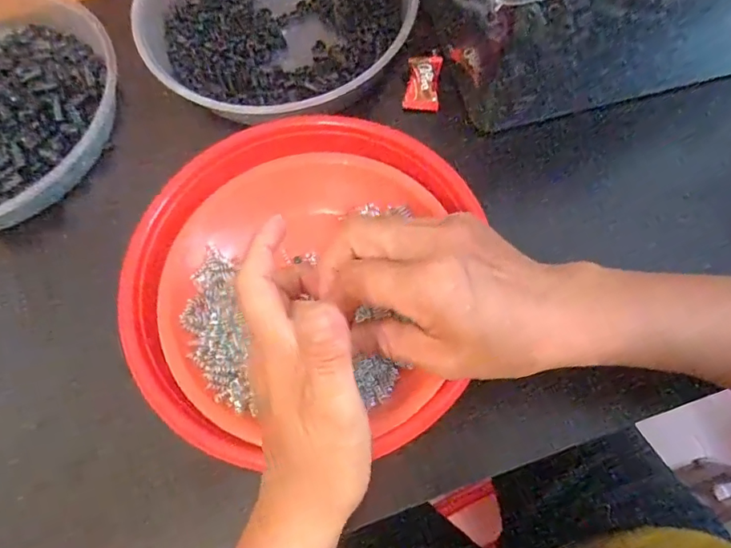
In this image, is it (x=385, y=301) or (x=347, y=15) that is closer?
(x=385, y=301)

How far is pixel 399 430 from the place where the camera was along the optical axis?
0.293 metres

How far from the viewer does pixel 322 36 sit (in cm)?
43.3

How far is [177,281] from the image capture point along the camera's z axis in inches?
13.16

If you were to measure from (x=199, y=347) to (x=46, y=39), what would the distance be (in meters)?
0.341

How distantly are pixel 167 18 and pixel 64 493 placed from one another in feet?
1.330

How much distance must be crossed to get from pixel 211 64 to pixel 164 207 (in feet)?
0.482

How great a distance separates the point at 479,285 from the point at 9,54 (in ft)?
1.525

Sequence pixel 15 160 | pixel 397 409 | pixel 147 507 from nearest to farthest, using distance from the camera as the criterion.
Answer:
1. pixel 397 409
2. pixel 15 160
3. pixel 147 507

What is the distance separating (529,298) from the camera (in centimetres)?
22.3

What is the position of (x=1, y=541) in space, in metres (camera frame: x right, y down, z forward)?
(-0.265, 0.194, 0.371)

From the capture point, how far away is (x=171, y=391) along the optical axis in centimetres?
30.9

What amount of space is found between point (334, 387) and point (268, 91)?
0.296m

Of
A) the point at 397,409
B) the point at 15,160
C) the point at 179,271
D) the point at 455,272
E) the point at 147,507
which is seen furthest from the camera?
the point at 147,507

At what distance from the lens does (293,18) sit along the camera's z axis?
1.461 feet

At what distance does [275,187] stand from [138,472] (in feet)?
0.899

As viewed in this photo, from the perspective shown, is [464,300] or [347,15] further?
[347,15]

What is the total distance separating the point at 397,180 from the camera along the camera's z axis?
350 millimetres

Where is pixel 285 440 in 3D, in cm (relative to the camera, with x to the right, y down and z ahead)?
(-3.2, 6.7, 20.5)

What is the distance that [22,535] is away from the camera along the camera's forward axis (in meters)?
0.379

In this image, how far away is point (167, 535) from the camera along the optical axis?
0.426 metres

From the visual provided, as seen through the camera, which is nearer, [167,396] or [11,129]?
[167,396]

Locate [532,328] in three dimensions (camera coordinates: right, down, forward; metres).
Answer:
(0.074, 0.024, 0.222)
